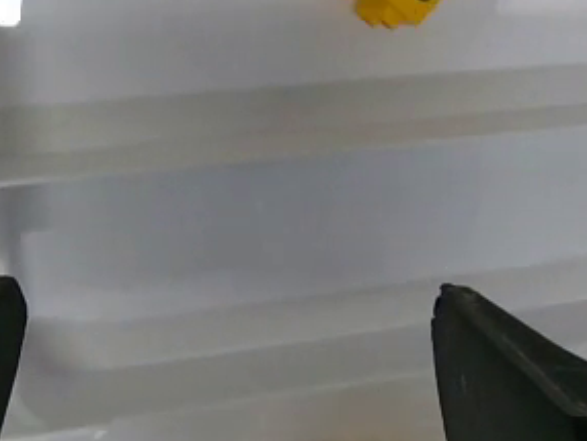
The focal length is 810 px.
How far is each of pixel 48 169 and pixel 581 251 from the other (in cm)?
20.8

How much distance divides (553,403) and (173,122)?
0.20 m

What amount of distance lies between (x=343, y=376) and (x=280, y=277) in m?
0.05

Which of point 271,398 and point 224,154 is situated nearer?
point 224,154

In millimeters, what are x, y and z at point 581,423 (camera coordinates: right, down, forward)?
(29, 21, 84)

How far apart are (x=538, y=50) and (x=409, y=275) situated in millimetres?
95

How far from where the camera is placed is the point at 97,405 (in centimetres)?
27.4

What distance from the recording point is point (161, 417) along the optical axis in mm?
294

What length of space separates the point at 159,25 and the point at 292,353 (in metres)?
0.13

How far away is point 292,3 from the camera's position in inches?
10.57

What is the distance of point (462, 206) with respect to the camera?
30.7 cm

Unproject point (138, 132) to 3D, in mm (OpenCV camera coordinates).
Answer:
(-52, -29, 266)

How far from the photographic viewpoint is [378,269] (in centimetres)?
30.5

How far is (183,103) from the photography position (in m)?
0.27

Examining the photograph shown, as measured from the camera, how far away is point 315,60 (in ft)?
0.91

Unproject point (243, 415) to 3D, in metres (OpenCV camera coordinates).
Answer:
(-0.020, 0.075, 0.310)

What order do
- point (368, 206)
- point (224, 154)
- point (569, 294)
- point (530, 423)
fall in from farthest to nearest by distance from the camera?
point (569, 294)
point (368, 206)
point (224, 154)
point (530, 423)

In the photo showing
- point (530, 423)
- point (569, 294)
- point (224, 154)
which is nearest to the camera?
point (530, 423)

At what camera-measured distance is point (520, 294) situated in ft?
1.07

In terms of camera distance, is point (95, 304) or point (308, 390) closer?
point (95, 304)

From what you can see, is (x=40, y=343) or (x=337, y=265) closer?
(x=40, y=343)

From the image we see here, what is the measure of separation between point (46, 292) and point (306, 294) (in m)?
0.09

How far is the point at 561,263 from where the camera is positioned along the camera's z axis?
326 millimetres
